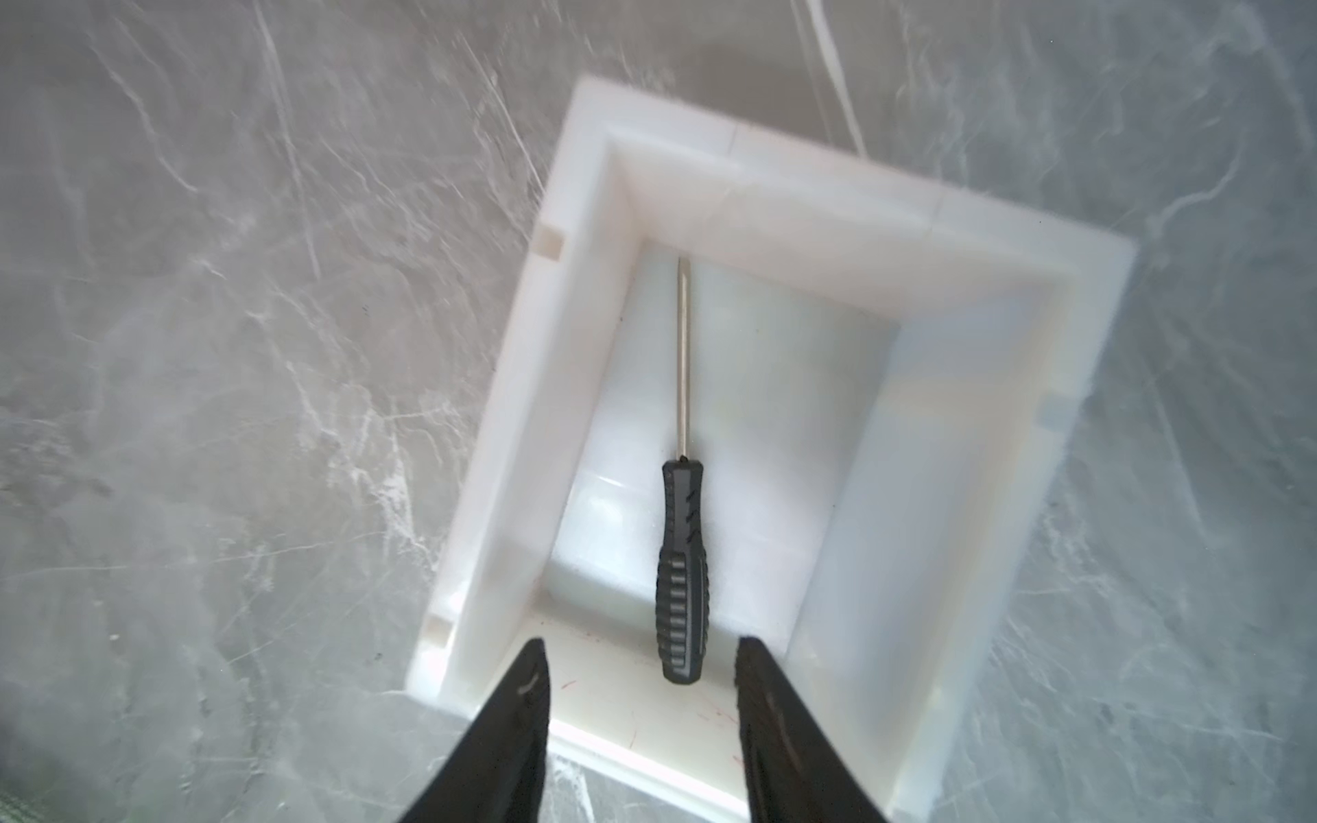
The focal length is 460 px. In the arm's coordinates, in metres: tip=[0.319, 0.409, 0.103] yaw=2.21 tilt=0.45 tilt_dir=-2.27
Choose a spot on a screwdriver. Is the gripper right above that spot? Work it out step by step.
Screwdriver: at (683, 564)
Going straight down, the gripper lands at: (673, 550)
Offset right in the picture ~ 0.004 m
Offset up in the picture ~ -0.004 m
Picture right, in the arm's axes = (cos(yaw), sin(yaw)) = (cos(2.21), sin(2.21)) = (-0.597, 0.803)
Picture up, in the arm's axes = (-sin(yaw), cos(yaw)) = (-0.803, -0.597)
Move = offset right * picture right + offset up * picture up = 0.004 * (-0.597, 0.803) + (-0.004) * (-0.803, -0.597) = (0.001, 0.006) m
Target = tip + move = (0.319, 0.409) + (0.001, 0.006) = (0.320, 0.415) m
Distance to move = sqrt(0.001**2 + 0.006**2) = 0.006 m
Lined up (within 0.02 m)? 0.006 < 0.02, so yes
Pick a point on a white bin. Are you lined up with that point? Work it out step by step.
White bin: at (825, 293)
Going straight down, the gripper lands at: (673, 550)
Offset right in the picture ~ 0.055 m
Offset up in the picture ~ 0.089 m
Picture right, in the arm's axes = (cos(yaw), sin(yaw)) = (cos(2.21), sin(2.21)) = (-0.597, 0.803)
Picture up, in the arm's axes = (-sin(yaw), cos(yaw)) = (-0.803, -0.597)
Move = offset right * picture right + offset up * picture up = 0.055 * (-0.597, 0.803) + 0.089 * (-0.803, -0.597) = (-0.104, -0.009) m
Target = tip + move = (0.319, 0.409) + (-0.104, -0.009) = (0.215, 0.400) m
Distance to move = sqrt((-0.104)**2 + (-0.009)**2) = 0.104 m
Lined up (within 0.02 m)? 0.104 >= 0.02, so no
